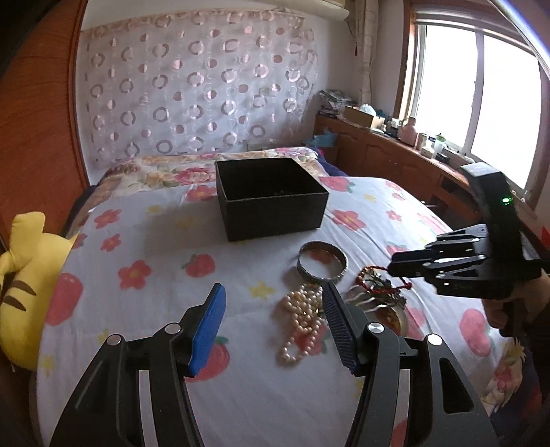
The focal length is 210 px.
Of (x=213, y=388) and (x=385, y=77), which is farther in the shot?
(x=385, y=77)

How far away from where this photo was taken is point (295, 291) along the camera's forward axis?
204 mm

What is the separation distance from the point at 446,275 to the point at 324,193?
0.551ft

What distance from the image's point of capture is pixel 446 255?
0.183m

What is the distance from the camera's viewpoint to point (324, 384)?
0.433ft

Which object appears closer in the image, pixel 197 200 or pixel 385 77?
pixel 197 200

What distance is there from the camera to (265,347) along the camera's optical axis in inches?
6.13

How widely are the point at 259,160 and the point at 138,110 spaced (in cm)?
186.9

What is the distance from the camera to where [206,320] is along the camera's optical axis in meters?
0.083

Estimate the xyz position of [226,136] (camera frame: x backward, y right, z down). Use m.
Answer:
(-1.879, -0.478, -0.955)

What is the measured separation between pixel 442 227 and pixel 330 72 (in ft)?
7.387

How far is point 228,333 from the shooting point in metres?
0.162

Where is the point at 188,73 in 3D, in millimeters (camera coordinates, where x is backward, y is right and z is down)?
(-1342, -761, -1412)

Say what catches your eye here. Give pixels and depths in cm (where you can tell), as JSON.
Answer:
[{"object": "black open box", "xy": [272, 198], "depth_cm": 23.1}, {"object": "yellow plush toy", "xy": [21, 284]}, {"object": "flowered sheet", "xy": [143, 248], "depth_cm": 22.7}, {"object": "pearl necklace", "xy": [303, 317]}, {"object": "silver bangle", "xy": [321, 266]}, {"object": "red cord bracelet", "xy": [382, 281]}]

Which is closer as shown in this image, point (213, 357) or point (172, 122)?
point (213, 357)

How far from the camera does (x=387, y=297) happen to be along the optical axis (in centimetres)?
18.9

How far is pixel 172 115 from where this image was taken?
5.033 feet

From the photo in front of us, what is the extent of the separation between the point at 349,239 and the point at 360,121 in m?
1.744
